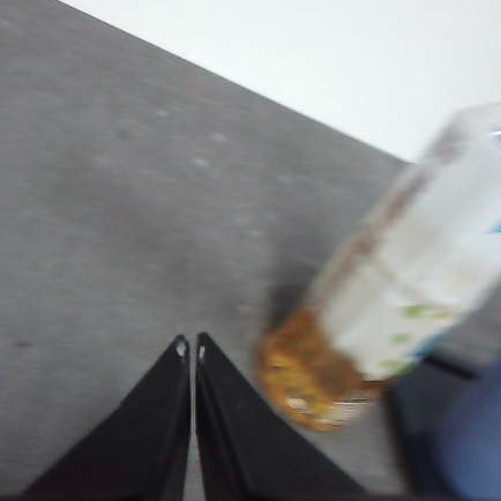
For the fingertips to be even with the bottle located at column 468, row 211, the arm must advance 0.09m.
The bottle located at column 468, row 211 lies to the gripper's right.
